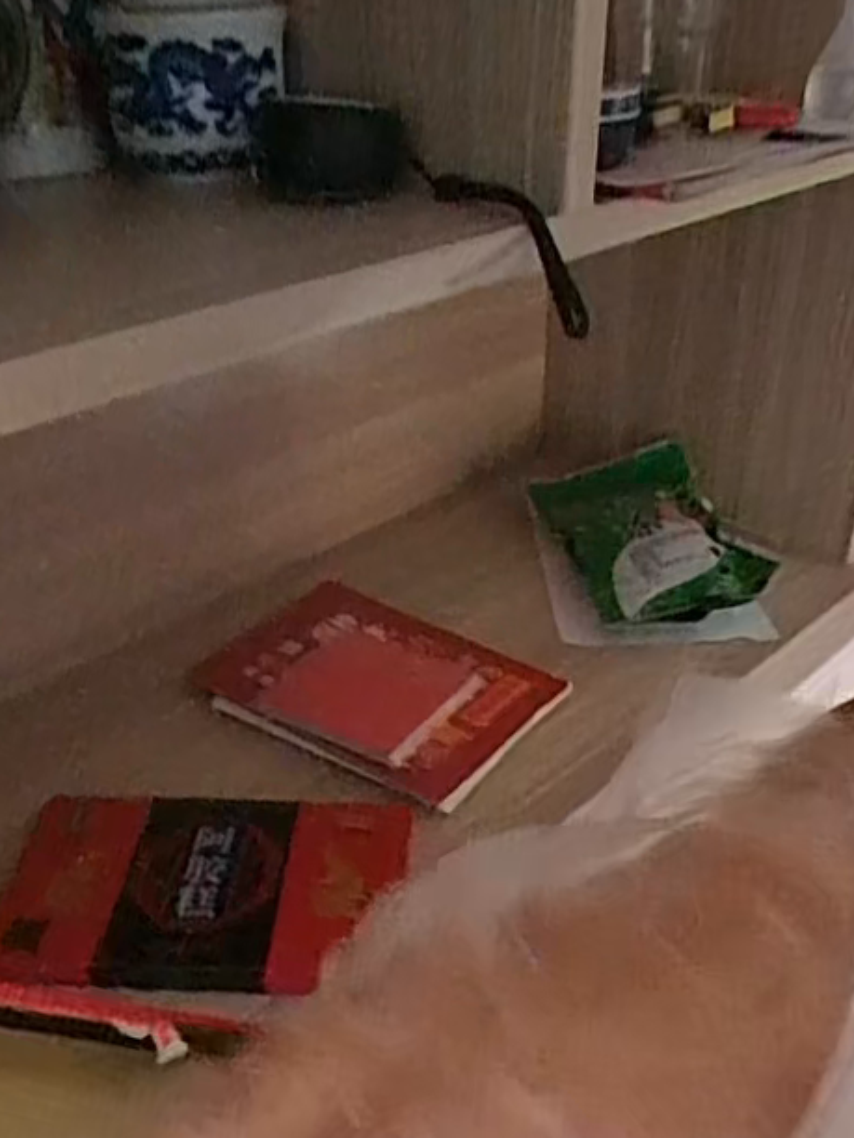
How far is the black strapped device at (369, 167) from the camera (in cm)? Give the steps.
Opposite edges: (252, 139), (582, 296)
True size ≈ 14.5 cm
Size in pixels = √((582 − 252)² + (296 − 139)²) = 365 px
Focal length ≈ 1090 px
Distance = focal length × true size / size in pixels = 1090 × 14.5 / 365 = 43.3 cm
